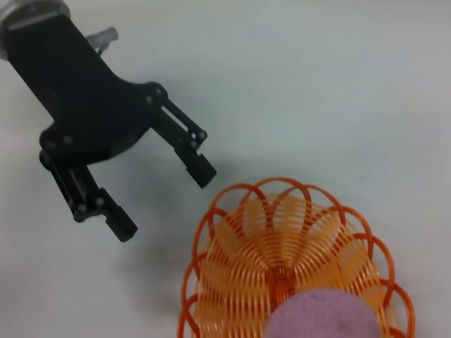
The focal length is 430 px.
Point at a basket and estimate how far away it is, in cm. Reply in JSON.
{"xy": [279, 246], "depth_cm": 29.4}
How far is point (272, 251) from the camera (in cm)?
29.2
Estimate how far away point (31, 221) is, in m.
0.327
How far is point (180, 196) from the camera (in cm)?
33.7
